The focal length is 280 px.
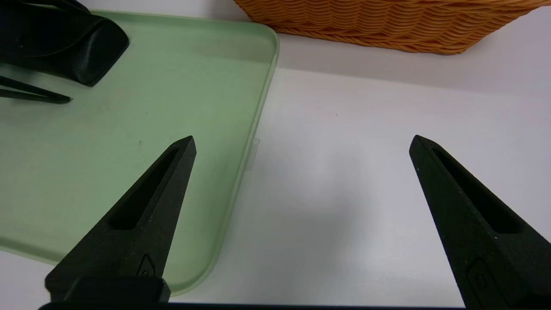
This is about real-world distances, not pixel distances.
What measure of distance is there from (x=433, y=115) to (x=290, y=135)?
12.8cm

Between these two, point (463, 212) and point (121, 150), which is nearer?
point (463, 212)

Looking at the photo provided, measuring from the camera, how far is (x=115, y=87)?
29.6 centimetres

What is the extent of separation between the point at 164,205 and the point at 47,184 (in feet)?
0.806

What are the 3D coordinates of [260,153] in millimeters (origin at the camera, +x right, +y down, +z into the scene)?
(-15, -3, 248)

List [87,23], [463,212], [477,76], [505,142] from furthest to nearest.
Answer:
[87,23] → [477,76] → [505,142] → [463,212]

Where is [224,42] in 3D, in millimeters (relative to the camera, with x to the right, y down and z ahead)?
(-59, -126, 307)

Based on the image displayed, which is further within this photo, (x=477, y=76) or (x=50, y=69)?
(x=50, y=69)

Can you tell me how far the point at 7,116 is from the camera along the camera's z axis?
293 mm

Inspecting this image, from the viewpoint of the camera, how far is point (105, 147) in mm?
265

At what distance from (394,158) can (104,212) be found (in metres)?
0.251

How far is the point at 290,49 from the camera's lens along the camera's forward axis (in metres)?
0.297

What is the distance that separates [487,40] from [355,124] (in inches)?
6.57

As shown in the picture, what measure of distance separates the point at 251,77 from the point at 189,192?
0.425 feet

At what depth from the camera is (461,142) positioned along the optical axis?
0.234 metres

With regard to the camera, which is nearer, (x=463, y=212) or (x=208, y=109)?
(x=463, y=212)

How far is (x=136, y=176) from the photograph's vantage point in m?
0.250

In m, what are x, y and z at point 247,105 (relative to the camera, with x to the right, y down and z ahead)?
(-0.029, -0.050, 0.270)

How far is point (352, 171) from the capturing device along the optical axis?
23.3 centimetres

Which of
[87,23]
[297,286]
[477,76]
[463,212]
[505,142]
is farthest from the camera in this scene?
[87,23]

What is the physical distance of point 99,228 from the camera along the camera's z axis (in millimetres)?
70

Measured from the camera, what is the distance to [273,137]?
25.4 cm

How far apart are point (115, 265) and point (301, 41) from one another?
28.8 centimetres
